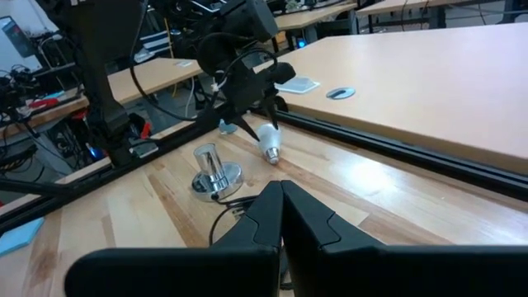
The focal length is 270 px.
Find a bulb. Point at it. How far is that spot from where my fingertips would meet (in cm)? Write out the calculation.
Where the fingertips would meet: at (288, 192), depth ≈ 10.9 cm
Bulb: at (268, 134), depth ≈ 54.1 cm
Ahead = object depth - fingertip depth = 54.1 - 10.9 = 43.2 cm
Right of the fingertips ≈ 0.1 cm
Down from the fingertips ≈ -4.1 cm
Distance = √(ahead² + right² + down²) = √(43.2² + 0.1² + (-4.1)²) = 43.4 cm
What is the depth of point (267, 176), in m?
0.489
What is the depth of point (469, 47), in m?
0.779
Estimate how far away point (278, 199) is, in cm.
8.6
